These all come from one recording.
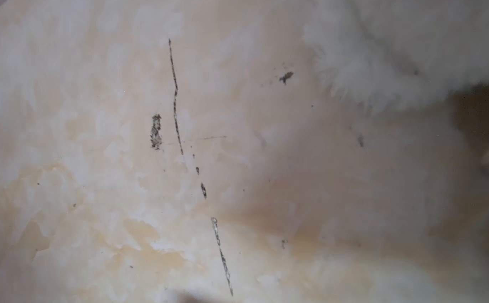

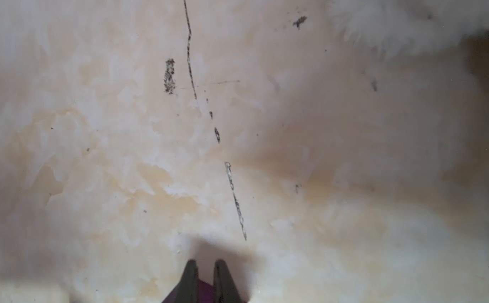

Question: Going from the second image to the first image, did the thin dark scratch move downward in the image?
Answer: Yes.

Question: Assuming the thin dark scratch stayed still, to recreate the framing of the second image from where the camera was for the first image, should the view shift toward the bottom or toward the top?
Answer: Toward the bottom.

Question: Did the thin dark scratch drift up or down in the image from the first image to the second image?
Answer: Up.

